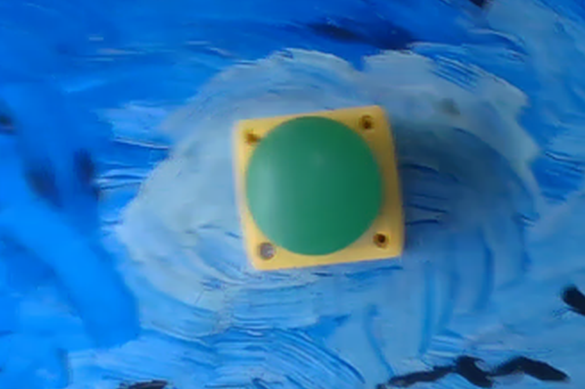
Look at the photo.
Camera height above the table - 41 cm.
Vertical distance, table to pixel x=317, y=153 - 9 cm.
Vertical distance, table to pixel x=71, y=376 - 0 cm.
